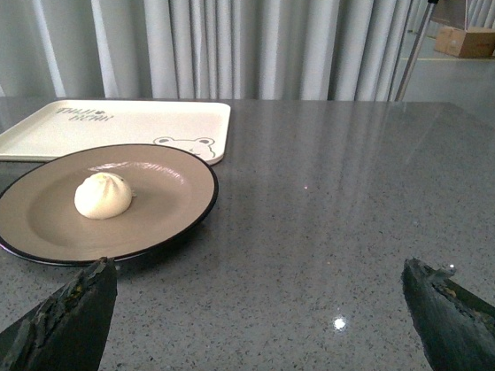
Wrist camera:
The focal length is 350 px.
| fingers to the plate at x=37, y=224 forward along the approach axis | 20.1 cm |
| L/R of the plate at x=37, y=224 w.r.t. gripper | left |
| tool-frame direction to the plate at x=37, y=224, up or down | down |
